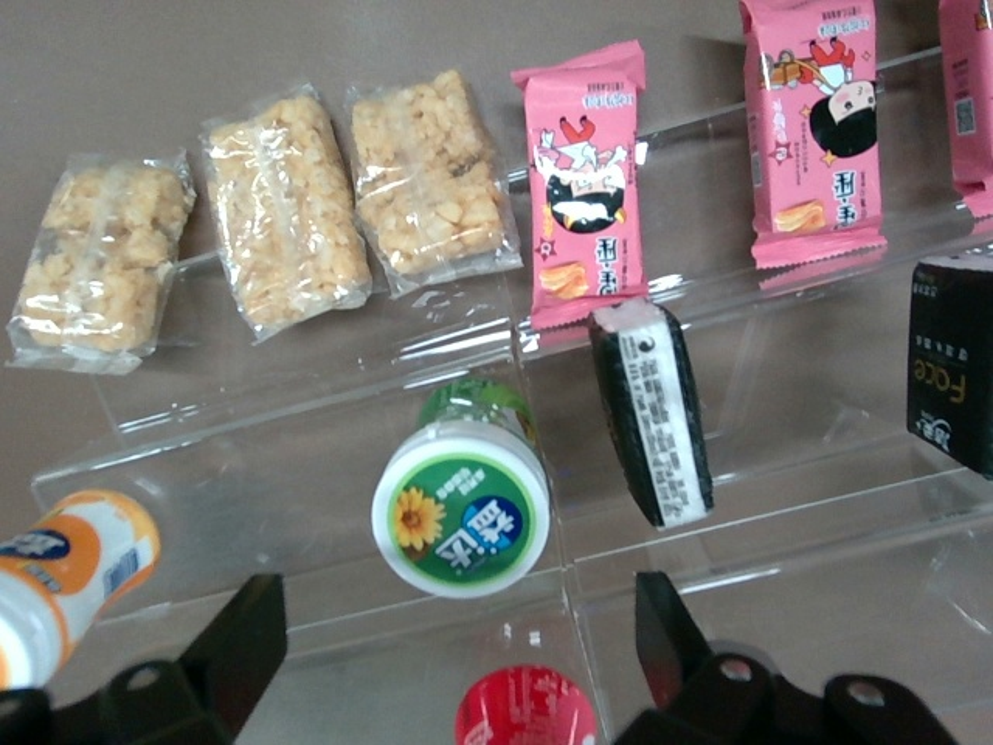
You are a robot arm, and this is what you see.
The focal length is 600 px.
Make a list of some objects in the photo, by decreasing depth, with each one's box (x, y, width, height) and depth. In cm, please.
1. clear acrylic display rack: [34, 51, 959, 692], 36.3 cm
2. clear wrapped snack: [205, 85, 166, 256], 29.1 cm
3. clear wrapped snack: [8, 152, 187, 222], 28.5 cm
4. clear wrapped snack: [349, 70, 174, 226], 28.4 cm
5. pink snack packet: [512, 40, 135, 289], 25.4 cm
6. pink snack packet: [740, 0, 144, 269], 24.9 cm
7. orange white bottle: [0, 490, 160, 199], 24.0 cm
8. black tissue pack: [906, 250, 87, 230], 21.9 cm
9. black tissue pack: [588, 298, 126, 230], 19.9 cm
10. red round lid: [455, 666, 142, 79], 19.9 cm

